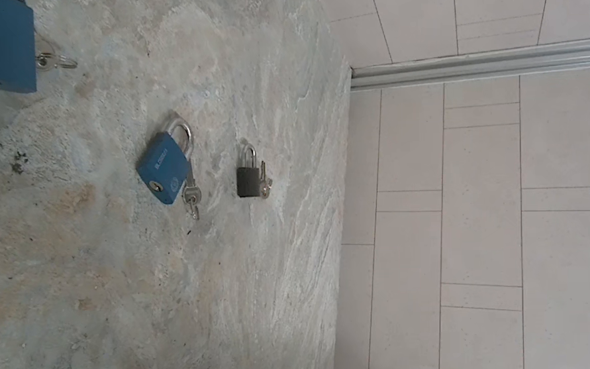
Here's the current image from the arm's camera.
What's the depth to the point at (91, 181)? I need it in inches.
11.2 inches

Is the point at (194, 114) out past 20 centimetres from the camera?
yes

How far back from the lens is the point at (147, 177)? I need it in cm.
32.2 centimetres

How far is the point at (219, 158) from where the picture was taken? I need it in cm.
42.1 centimetres

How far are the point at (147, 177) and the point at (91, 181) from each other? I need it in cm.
4.4 centimetres

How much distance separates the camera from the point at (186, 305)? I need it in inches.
14.4 inches

